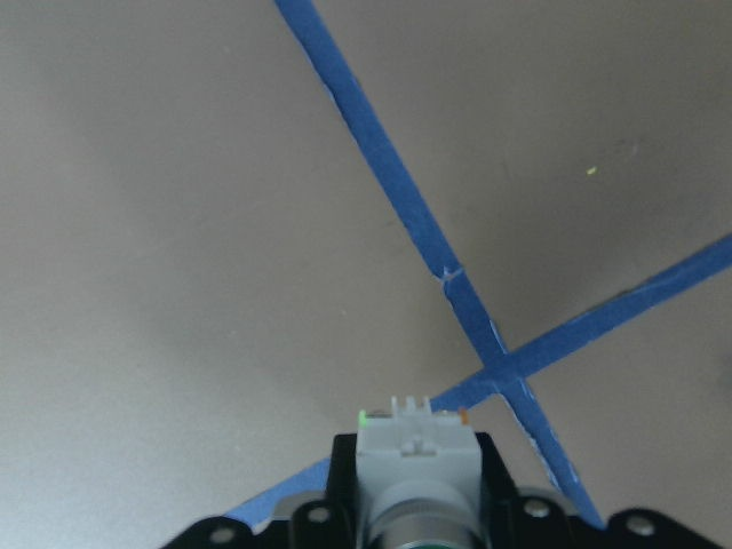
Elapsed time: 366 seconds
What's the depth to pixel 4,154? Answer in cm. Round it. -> 22 cm.
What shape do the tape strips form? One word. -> Cross
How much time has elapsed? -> The elapsed time is 366 seconds.
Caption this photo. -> Gripper above crossed blue tape
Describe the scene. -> A plain grey surface is marked with two strips of blue tape that cross each other. At the bottom edge, a white and black gripper with visible screws reaches into view. A tiny yellowish speck lies on the surface near the right side.
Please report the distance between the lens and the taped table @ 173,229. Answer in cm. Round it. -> 23 cm.
